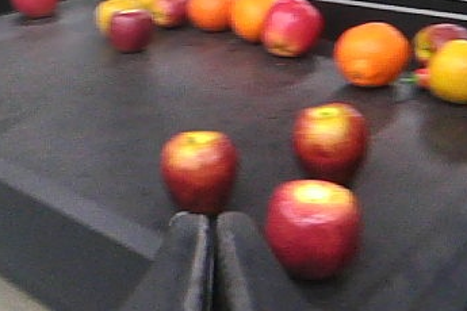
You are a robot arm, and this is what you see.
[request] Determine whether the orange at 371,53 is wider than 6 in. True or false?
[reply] false
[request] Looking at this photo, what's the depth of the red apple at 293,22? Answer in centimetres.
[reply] about 104.1 cm
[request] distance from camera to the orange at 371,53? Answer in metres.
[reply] about 0.897 m
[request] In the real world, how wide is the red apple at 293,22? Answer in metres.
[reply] about 0.088 m
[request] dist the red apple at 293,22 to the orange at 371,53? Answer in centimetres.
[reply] about 17.8 cm
